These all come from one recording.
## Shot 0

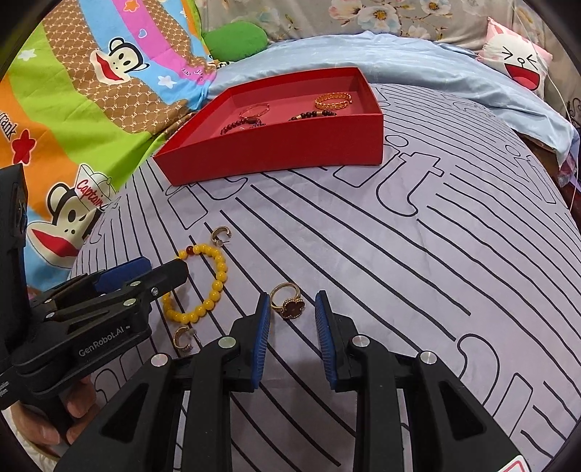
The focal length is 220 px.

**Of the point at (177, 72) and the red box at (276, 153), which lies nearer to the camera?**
red box at (276, 153)

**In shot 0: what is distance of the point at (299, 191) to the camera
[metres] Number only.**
0.185

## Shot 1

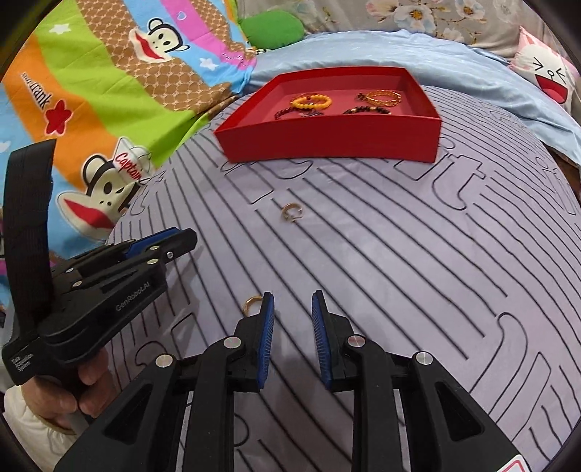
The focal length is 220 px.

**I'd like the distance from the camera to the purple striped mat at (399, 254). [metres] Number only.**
0.144

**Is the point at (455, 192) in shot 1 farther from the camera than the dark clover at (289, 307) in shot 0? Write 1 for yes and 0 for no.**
1

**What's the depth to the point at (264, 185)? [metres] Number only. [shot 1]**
0.220

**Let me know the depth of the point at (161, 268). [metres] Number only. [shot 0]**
0.129

